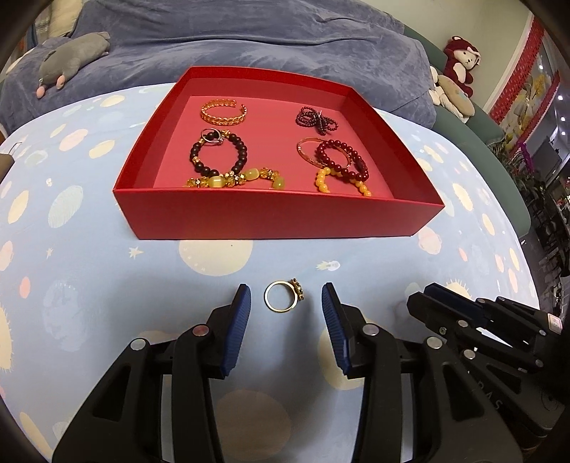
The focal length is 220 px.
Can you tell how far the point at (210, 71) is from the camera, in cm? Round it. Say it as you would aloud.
Twenty-two centimetres
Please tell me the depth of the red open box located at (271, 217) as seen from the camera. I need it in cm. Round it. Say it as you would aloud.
Thirteen centimetres
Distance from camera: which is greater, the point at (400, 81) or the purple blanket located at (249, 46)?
The point at (400, 81)
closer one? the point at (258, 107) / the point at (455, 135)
The point at (258, 107)
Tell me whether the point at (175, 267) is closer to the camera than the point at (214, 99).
Yes
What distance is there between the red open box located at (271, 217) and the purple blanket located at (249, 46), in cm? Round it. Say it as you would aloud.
Eighty-nine centimetres
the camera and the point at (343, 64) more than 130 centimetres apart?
No
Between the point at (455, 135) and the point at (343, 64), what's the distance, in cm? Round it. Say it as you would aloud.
Sixty-eight centimetres
